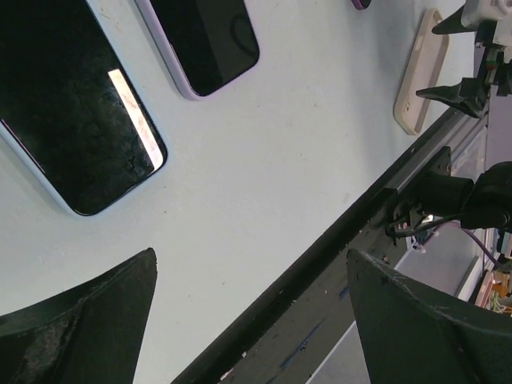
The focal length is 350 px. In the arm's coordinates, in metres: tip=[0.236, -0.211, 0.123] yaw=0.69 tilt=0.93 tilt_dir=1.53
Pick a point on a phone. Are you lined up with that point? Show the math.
Phone: at (48, 80)
Where the gripper would land if lowered straight down: (135, 213)
Error right in the image ≈ -0.046 m
Error up in the image ≈ 0.079 m
Image right, in the arm's axes = (cos(yaw), sin(yaw)) = (cos(0.69), sin(0.69)) = (0.771, 0.637)
Image up, in the arm's axes = (-sin(yaw), cos(yaw)) = (-0.637, 0.771)
Move = error right × image right + error up × image up = -0.046 × (0.771, 0.637) + 0.079 × (-0.637, 0.771) = (-0.086, 0.032) m
Target = tip + move = (0.236, -0.211) + (-0.086, 0.032) = (0.150, -0.179) m
Distance to move = √((-0.086)² + 0.032²) = 0.092 m
Lined up (within 0.02 m)? 0.092 ≥ 0.02, so no
